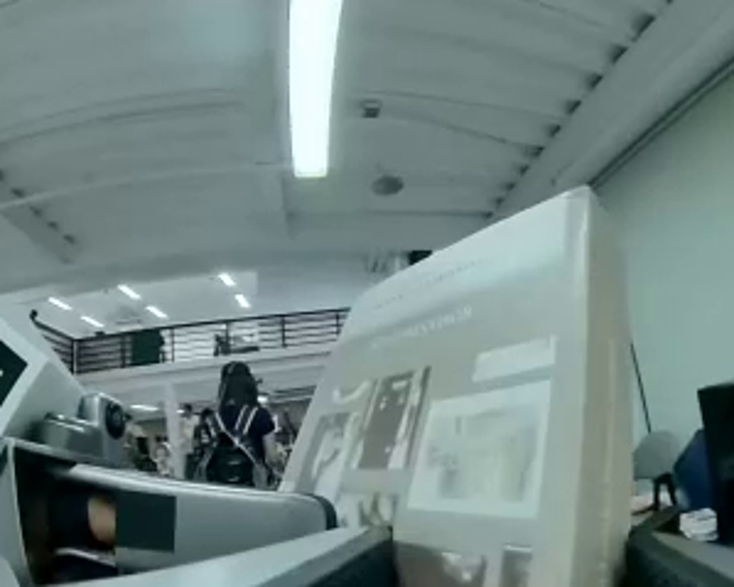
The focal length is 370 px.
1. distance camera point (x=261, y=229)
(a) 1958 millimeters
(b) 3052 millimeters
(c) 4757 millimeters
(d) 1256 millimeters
(b) 3052 millimeters
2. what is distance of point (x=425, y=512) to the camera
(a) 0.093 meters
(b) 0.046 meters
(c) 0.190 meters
(a) 0.093 meters
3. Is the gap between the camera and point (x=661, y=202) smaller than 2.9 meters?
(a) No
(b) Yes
(b) Yes
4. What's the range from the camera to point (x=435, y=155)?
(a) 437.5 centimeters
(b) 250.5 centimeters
(b) 250.5 centimeters
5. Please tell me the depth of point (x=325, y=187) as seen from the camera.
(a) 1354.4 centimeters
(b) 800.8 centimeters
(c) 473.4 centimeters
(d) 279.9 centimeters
(d) 279.9 centimeters
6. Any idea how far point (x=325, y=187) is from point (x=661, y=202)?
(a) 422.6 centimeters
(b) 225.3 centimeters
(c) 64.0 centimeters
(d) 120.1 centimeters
(b) 225.3 centimeters
